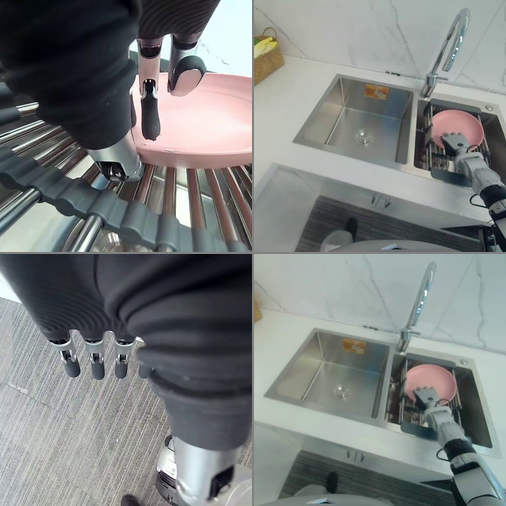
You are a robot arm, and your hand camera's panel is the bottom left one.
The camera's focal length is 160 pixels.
(1) is the floor at (x=35, y=427) nearer to camera compared to pixel (x=40, y=313)
Solution: No.
(2) Estimate depth: pixel (x=3, y=384). No need to be exact.
Solution: About 67 centimeters.
(3) Could you check if pixel (x=4, y=463) is closer to the camera than 30 centimeters?
Solution: No.
(4) Which one is more in the foreground, pixel (x=156, y=316) or pixel (x=53, y=326)?
Solution: Pixel (x=156, y=316).
(5) Can you tell how much farther the camera is from pixel (x=39, y=346) than from pixel (x=125, y=444)? No need to be exact.
Solution: About 12 centimeters.
(6) What is the direct line distance between the floor at (x=35, y=427) and pixel (x=40, y=313)? No need to be exact.
Solution: About 65 centimeters.
